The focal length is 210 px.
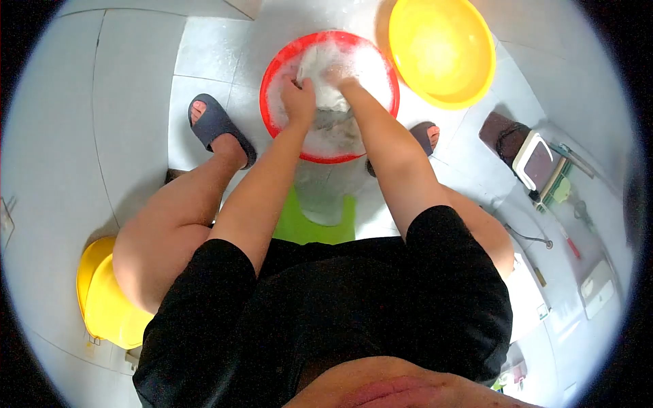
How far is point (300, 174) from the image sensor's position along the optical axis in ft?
2.547

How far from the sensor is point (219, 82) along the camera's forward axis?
0.496 m

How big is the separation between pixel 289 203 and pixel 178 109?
1.623 feet

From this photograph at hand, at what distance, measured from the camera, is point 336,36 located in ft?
1.231

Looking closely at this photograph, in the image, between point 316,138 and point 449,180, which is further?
point 449,180

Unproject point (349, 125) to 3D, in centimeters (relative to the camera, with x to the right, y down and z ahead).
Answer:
(8.6, -20.6, 55.1)

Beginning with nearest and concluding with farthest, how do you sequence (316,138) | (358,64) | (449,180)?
1. (358,64)
2. (316,138)
3. (449,180)

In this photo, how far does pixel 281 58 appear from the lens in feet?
1.318

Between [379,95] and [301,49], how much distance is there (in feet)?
0.761

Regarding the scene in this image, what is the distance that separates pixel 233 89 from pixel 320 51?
0.929ft

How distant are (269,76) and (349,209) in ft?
1.769

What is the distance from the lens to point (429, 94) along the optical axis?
0.488m

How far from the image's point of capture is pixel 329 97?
48.5 cm

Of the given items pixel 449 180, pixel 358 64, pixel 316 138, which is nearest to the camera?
pixel 358 64

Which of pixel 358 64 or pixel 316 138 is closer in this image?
pixel 358 64

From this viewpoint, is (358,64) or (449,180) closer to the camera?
(358,64)

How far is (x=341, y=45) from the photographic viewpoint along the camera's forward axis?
391mm

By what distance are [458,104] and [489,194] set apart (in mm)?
690

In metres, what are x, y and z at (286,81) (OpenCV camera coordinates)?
(-0.075, -0.276, 0.432)

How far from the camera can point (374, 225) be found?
746 millimetres

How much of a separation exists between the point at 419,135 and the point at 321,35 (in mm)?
479

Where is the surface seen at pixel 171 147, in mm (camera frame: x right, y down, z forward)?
(-522, -186, 594)

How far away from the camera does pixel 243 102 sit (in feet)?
1.797
